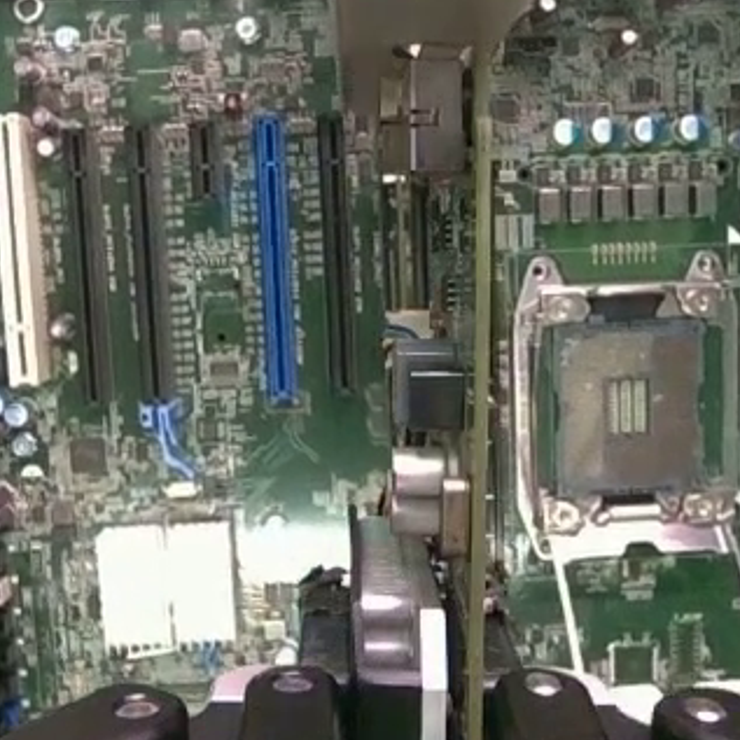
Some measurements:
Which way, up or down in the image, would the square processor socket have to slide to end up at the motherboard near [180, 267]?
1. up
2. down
1
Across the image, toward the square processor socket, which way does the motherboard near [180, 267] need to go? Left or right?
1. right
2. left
1
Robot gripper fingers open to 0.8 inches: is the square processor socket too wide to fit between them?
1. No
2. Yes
2
